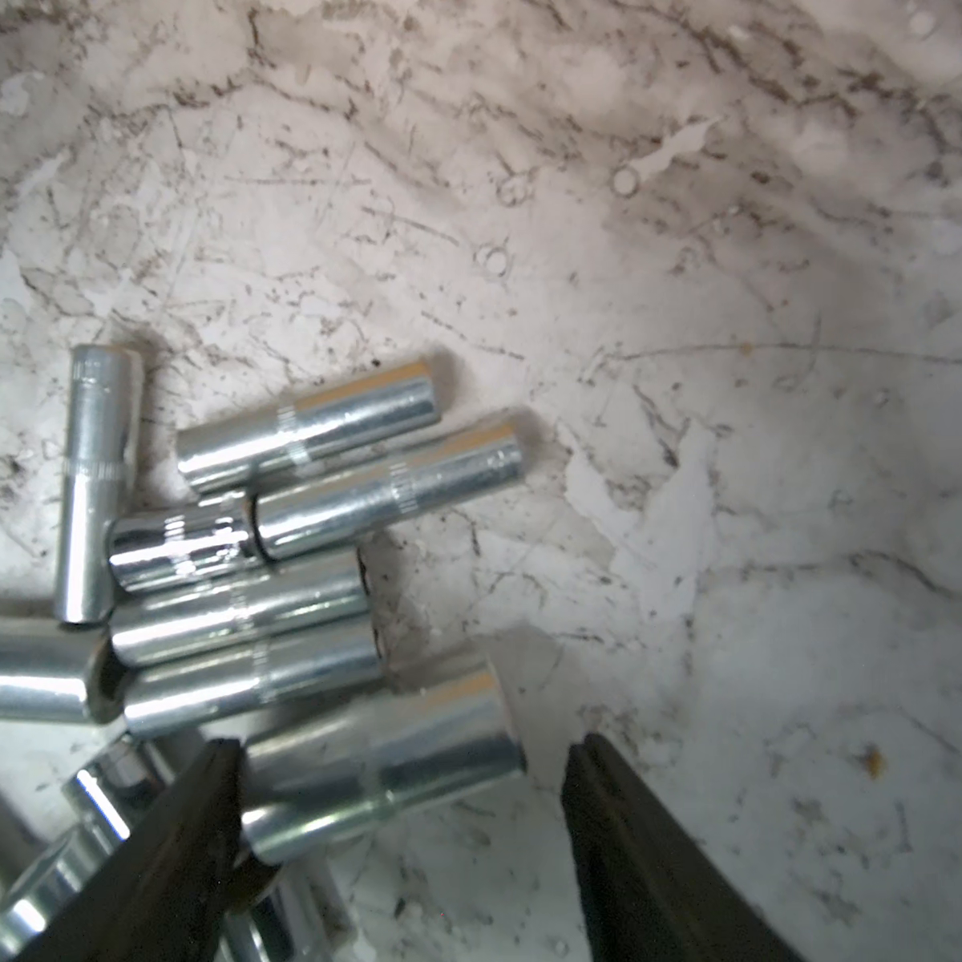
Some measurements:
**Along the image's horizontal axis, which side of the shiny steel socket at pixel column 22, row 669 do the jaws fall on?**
right

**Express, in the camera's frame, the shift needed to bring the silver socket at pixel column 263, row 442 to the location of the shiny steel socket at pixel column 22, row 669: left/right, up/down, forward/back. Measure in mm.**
left: 40 mm; down: 37 mm; back: 6 mm

